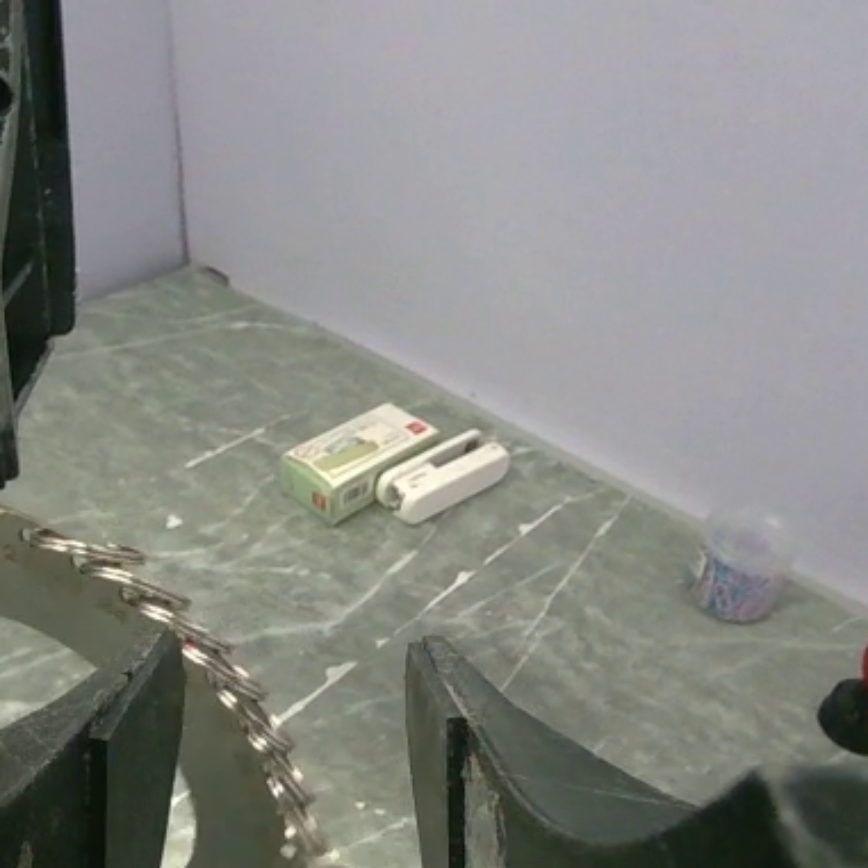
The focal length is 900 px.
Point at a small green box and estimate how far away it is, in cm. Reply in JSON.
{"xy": [329, 472], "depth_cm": 62.9}
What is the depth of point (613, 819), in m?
0.071
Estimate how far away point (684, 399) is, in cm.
64.7
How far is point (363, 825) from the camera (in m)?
0.463
